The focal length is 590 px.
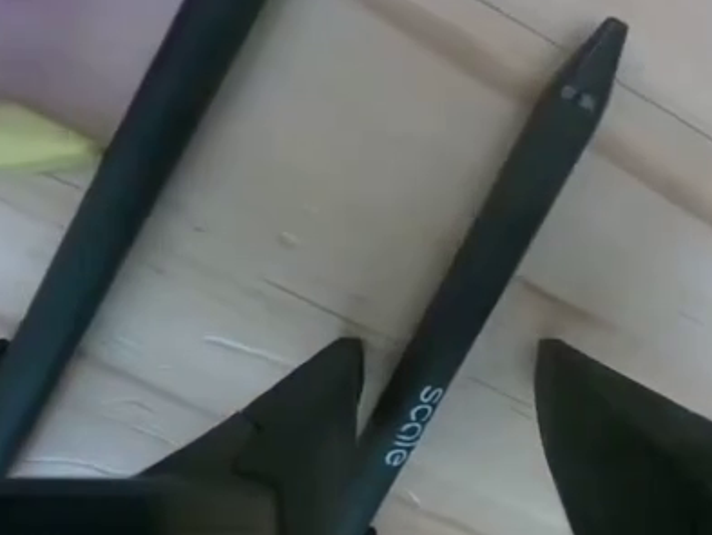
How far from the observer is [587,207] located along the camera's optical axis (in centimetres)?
8.4

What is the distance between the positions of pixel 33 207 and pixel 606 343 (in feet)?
0.293

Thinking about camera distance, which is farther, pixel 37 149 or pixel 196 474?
pixel 37 149

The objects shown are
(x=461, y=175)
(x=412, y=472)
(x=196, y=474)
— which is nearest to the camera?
(x=196, y=474)

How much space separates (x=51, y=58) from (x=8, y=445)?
0.201 ft

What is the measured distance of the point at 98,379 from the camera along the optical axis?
0.320 ft

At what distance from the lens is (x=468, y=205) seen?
0.085 m

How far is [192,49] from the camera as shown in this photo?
0.076m

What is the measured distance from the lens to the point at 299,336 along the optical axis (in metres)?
0.094

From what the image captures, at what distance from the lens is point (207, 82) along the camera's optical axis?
0.256 ft

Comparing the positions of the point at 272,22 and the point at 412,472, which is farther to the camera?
the point at 412,472

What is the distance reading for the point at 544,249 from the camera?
0.284 ft

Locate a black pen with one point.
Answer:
(506, 225)

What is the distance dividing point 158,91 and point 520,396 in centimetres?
7.2

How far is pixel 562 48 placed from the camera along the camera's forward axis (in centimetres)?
7.6

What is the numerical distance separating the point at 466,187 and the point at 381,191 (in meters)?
0.012

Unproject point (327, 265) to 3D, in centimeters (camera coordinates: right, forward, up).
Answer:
(-0.4, 8.9, 0.0)

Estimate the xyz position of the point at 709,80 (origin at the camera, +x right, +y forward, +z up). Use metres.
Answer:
(0.048, 0.076, 0.025)
